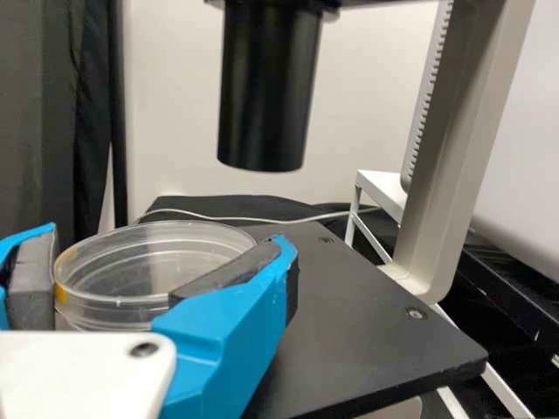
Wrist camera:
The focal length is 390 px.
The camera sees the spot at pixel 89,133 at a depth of 1.09 m.
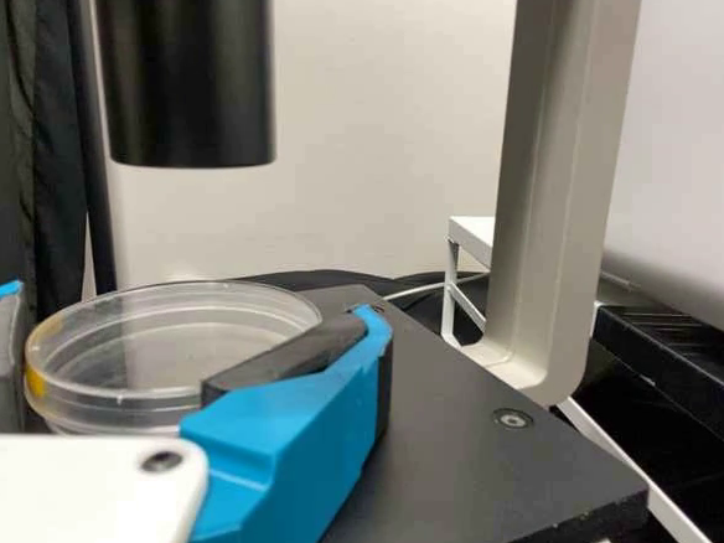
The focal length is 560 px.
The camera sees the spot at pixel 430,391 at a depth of 0.20 m.
